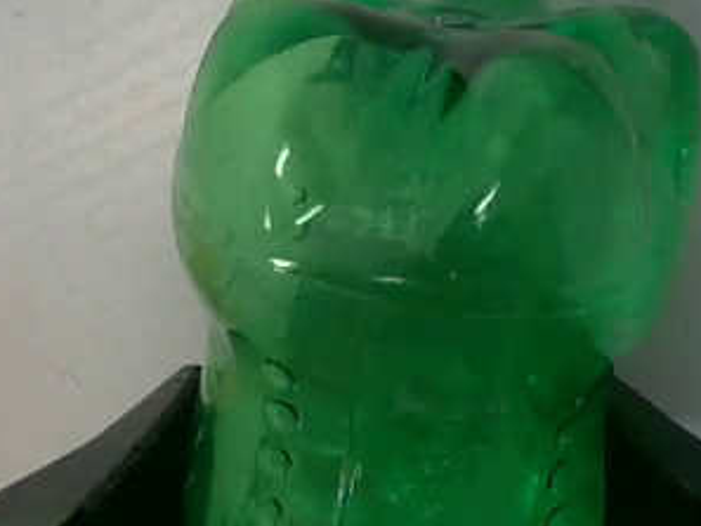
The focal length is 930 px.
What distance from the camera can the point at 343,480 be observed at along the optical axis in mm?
103

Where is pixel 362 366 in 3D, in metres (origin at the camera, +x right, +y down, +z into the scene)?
(0.001, 0.011, 0.100)

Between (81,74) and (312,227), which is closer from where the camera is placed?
(312,227)

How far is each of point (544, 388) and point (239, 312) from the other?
1.37 inches

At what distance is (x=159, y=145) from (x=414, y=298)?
81 mm

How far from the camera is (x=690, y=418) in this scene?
0.146 m

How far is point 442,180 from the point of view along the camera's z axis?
9.3 centimetres

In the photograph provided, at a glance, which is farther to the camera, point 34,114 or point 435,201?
point 34,114

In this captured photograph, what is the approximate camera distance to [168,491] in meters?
0.118

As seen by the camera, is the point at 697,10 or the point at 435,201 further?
the point at 697,10

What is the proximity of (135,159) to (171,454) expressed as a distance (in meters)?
0.065

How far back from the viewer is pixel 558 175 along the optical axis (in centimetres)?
9.4

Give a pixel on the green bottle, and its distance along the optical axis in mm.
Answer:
(423, 456), 102 mm

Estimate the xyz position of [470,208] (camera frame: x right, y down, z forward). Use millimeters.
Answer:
(12, -5, 93)

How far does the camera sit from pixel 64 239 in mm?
179

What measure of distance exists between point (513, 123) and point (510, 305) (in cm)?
1.9

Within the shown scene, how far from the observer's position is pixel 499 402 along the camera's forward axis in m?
0.101

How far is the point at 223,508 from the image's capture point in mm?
111
